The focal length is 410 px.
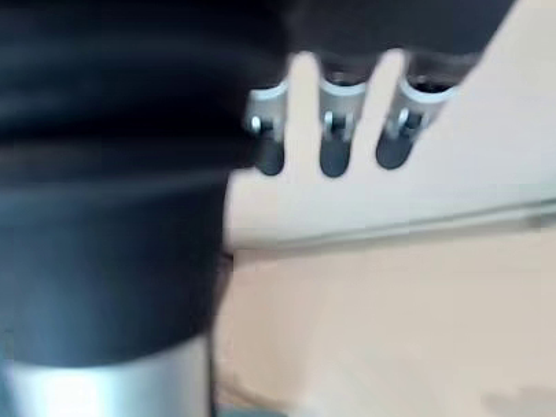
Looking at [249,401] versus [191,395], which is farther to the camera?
[249,401]

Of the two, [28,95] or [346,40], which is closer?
[28,95]

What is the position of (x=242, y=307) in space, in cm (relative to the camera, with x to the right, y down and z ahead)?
(-4.0, 11.1, 45.4)

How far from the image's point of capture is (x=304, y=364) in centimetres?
33.2

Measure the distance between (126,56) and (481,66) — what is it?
236 millimetres

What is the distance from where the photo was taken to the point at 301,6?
0.071 m

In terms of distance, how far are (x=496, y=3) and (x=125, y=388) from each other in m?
0.089

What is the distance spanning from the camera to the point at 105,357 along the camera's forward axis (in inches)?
2.24

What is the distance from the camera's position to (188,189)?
58 millimetres

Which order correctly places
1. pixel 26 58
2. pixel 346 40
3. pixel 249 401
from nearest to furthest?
pixel 26 58 → pixel 346 40 → pixel 249 401

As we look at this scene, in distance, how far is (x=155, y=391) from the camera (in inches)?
2.38

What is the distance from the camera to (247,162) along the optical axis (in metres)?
0.063

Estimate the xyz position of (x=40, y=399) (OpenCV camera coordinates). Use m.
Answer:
(-0.036, 0.029, 0.059)

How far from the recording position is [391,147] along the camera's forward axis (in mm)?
161

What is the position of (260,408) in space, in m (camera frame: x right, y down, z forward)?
(-0.016, 0.177, 0.349)

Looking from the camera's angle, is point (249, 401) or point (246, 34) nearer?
point (246, 34)

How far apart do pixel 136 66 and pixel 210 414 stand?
58 mm

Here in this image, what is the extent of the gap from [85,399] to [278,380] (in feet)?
1.034

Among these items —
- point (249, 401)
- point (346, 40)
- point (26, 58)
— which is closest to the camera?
point (26, 58)

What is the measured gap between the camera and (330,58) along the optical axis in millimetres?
89

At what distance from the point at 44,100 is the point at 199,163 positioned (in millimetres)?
19

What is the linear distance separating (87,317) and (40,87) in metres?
0.029

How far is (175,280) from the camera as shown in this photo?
5.9 cm
